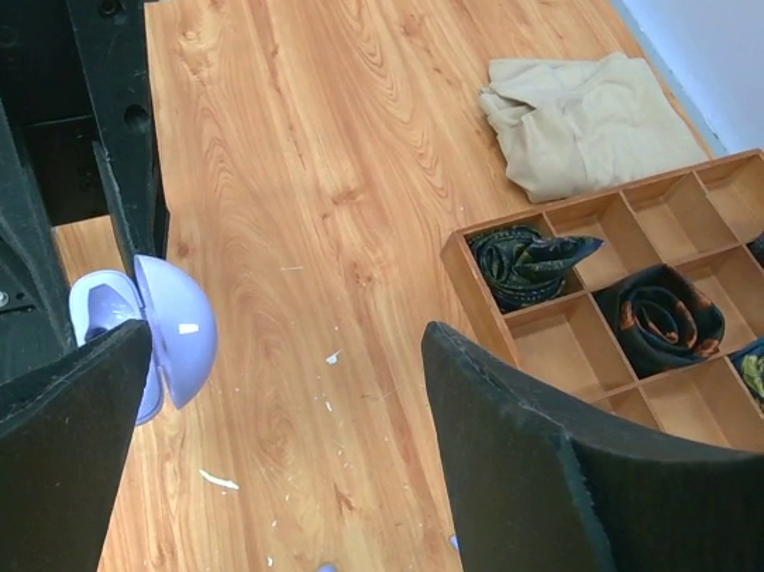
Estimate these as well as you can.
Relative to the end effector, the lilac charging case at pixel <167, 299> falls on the left.
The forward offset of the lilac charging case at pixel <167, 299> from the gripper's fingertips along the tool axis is 0.013 m.
